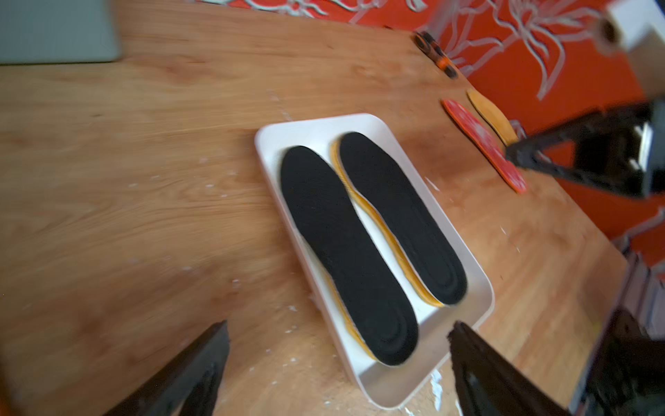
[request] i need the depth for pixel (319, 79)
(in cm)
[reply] 40.4 centimetres.
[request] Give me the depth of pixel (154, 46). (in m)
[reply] 0.307 metres.
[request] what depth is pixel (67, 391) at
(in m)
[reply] 0.148 metres.
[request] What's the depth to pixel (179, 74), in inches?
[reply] 11.8 inches.
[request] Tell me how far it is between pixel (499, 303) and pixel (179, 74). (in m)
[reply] 0.503 metres.
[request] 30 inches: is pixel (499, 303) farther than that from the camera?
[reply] No.
